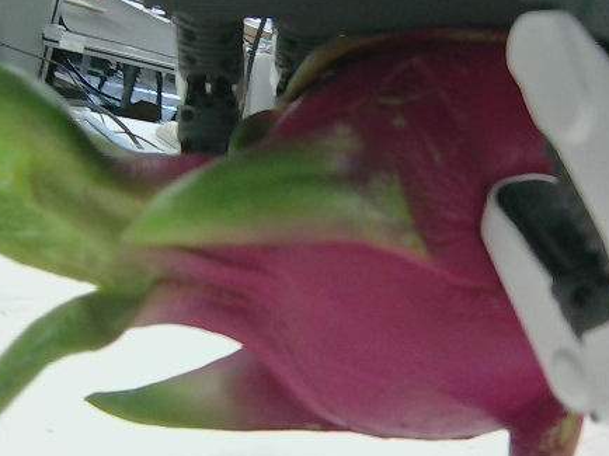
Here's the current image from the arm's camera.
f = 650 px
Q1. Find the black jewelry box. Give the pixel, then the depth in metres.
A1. Not in frame.

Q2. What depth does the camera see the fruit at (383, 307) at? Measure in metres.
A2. 0.120m.

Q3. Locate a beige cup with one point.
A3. Not in view.

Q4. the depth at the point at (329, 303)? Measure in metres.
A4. 0.122m.

